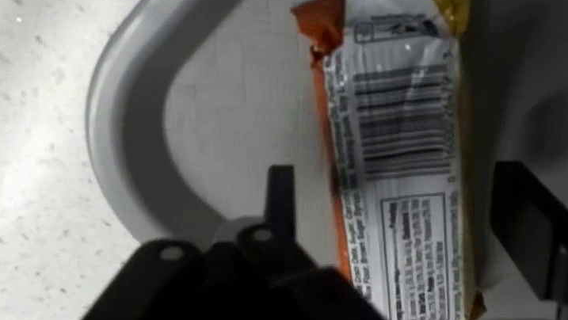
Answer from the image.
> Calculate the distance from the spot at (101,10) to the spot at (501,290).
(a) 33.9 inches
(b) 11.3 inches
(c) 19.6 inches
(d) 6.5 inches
(d)
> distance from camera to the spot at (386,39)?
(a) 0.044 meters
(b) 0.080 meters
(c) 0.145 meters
(c)
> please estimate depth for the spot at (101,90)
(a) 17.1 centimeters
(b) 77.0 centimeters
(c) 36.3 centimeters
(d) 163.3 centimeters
(a)
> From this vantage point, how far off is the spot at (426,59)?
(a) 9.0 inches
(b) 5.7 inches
(b)
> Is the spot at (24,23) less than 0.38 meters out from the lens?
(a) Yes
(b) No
(a)
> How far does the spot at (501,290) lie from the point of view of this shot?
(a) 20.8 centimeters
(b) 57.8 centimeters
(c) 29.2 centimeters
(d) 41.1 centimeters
(a)
